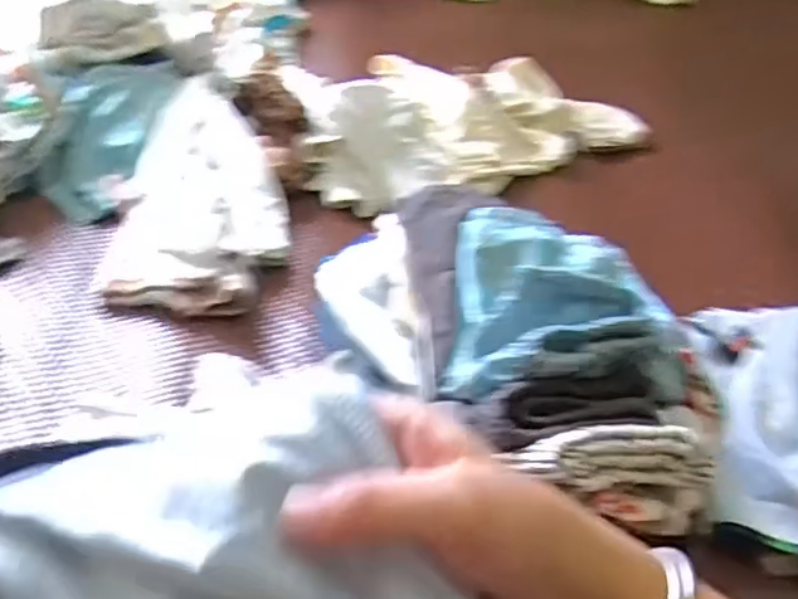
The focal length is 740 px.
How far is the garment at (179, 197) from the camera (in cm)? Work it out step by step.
Endpoints: (191, 78), (189, 316)
Actual size ≈ 22.0 cm
Size in the image = √((191 − 189)² + (316 − 78)²) = 238 px
Distance from the camera = focal length × actual size ÷ size in the image = 740 × 22.0 ÷ 238 = 68.4 cm
